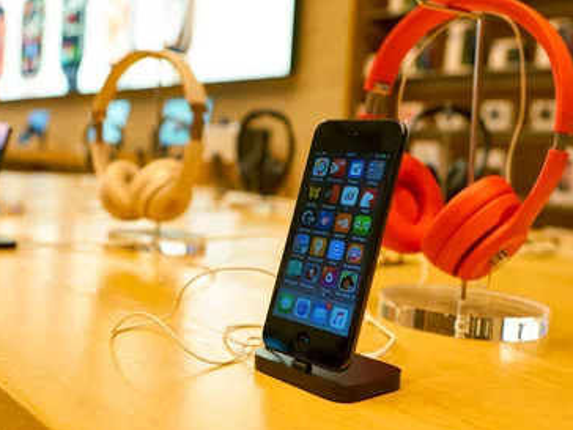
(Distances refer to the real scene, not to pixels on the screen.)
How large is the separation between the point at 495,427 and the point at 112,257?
0.56 meters

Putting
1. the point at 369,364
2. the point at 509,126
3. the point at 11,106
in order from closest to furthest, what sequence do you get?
the point at 369,364
the point at 509,126
the point at 11,106

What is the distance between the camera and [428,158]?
101 inches

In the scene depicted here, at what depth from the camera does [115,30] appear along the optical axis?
405 cm

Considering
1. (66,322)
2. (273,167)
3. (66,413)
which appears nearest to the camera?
(66,413)

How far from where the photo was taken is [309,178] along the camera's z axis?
1.44ft

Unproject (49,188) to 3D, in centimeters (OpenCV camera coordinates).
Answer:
(-73, -8, 196)

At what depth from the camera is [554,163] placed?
0.50m

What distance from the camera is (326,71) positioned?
3.03 metres

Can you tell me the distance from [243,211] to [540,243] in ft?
2.24

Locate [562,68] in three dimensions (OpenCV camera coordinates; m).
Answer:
(0.20, -0.11, 0.48)

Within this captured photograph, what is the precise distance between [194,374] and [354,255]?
0.38ft

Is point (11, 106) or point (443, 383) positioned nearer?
point (443, 383)

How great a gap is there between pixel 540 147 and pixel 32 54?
3.86 meters

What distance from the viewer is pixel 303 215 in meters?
0.43

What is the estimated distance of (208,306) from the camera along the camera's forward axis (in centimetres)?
55

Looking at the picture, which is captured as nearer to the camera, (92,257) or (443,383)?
(443,383)

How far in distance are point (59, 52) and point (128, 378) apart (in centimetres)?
469

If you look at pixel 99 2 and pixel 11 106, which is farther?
pixel 11 106

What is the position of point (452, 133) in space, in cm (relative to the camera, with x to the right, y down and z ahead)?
(65, -32, 256)

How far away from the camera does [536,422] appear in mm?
336

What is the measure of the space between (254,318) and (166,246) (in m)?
0.36

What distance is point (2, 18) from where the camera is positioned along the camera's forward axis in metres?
5.30
